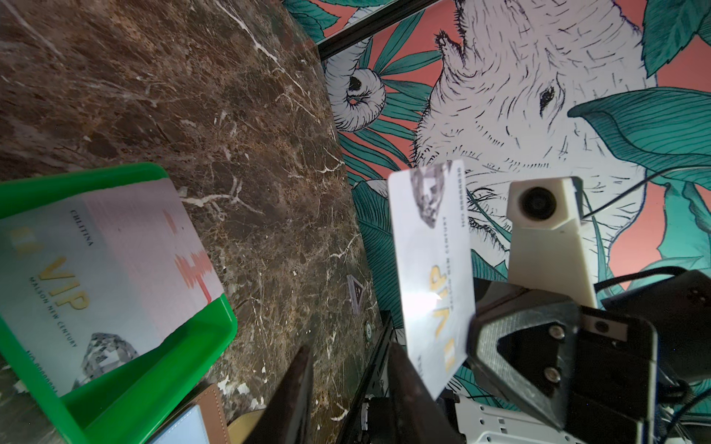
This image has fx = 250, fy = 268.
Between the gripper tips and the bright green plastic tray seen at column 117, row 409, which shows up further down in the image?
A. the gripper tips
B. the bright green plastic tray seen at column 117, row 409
B.
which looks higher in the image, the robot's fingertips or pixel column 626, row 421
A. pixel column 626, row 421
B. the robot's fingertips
B.
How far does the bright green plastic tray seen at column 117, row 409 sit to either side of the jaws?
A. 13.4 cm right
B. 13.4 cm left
B.
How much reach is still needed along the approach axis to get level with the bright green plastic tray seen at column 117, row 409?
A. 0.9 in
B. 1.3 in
A.
